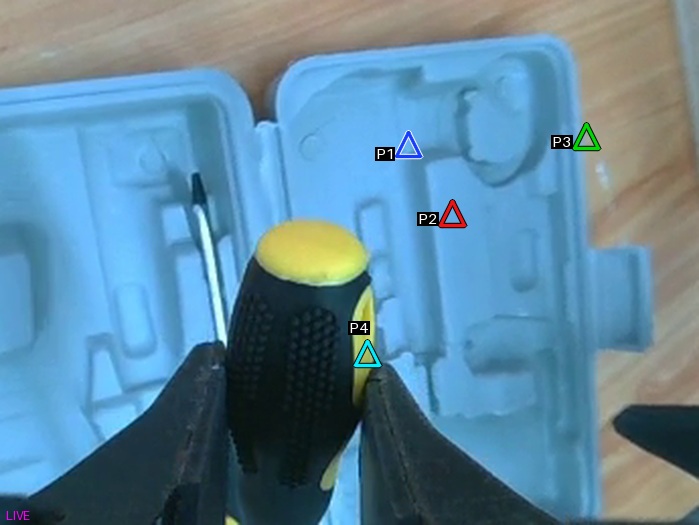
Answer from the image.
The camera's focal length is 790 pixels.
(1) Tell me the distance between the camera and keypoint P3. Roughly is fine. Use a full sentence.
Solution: The estimated depth of keypoint P3 from the camera is 0.33 m.
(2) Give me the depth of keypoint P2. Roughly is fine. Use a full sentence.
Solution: The camera's distance to keypoint P2 comes out to 0.28 m.
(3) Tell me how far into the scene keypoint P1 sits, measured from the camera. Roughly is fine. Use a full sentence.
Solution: Seen from the camera, keypoint P1 lies at a depth of 0.28 m.
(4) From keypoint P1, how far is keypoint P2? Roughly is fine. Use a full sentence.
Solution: The vector from keypoint P1 to keypoint P2 has a length of 0.03 m.
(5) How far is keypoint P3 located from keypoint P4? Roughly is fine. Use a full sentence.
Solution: Measured in 3D, the distance from keypoint P3 to keypoint P4 is 0.23 m.
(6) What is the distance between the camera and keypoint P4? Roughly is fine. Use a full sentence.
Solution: From where the picture was taken, keypoint P4 is about 0.13 m away.
